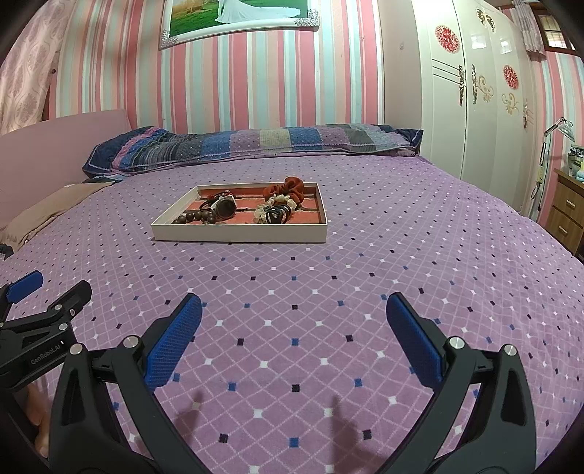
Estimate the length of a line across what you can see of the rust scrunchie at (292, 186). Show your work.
Physical size ≈ 7.9 cm
Edges: (267, 187), (303, 191)
Apparent size = √((303 − 267)² + (191 − 187)²) = 36 px
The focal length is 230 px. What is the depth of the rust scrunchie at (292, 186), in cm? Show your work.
Distance from the camera = focal length × physical size / apparent size = 230 × 7.9 / 36 = 50.5 cm
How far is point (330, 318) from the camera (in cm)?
22.4
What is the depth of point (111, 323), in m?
0.196
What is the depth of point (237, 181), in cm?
71.2
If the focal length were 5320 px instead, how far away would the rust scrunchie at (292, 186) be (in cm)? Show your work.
Distance from the camera = focal length × physical size / apparent size = 5320 × 7.9 / 36 = 1167.4 cm
